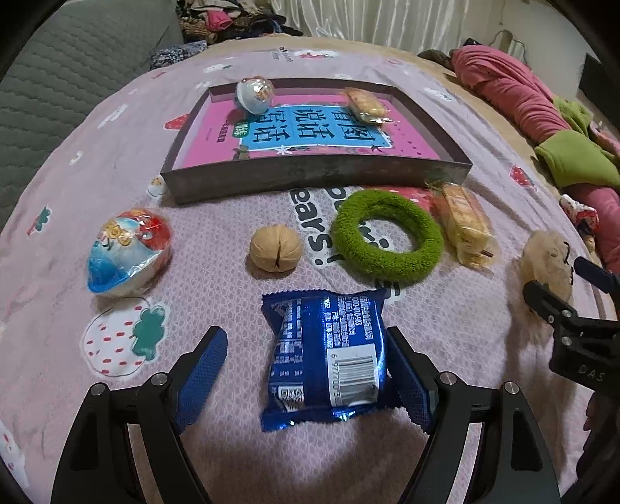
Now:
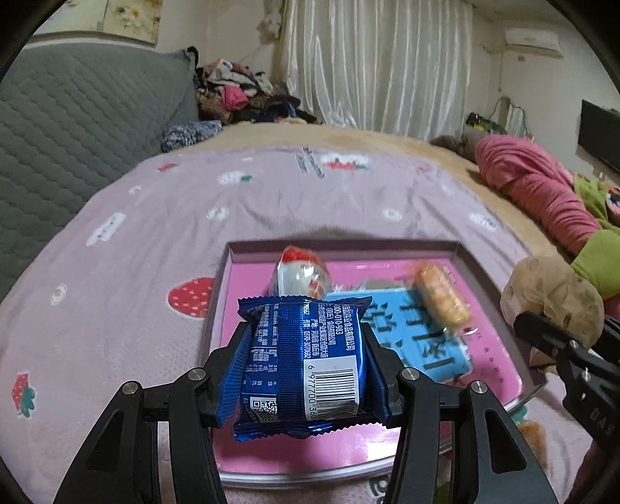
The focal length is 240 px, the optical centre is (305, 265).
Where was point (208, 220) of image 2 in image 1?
[196, 88]
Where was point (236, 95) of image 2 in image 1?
[220, 18]
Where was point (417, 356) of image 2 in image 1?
[340, 132]
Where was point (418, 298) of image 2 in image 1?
[349, 110]
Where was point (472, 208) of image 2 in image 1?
[429, 86]
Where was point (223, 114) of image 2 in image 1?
[208, 35]
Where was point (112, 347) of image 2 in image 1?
[121, 157]
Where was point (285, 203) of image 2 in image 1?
[255, 73]
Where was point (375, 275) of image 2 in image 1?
[316, 100]
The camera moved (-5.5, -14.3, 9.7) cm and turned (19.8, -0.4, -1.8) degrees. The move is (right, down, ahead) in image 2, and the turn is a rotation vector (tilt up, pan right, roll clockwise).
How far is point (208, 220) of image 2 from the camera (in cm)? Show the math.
In image 1: (196, 88)
Lens distortion: too large to triangulate
Depth ~ 32.3 cm
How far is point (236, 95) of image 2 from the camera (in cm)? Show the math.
In image 1: (220, 18)
Lens distortion: too large to triangulate
Depth ~ 118.0 cm
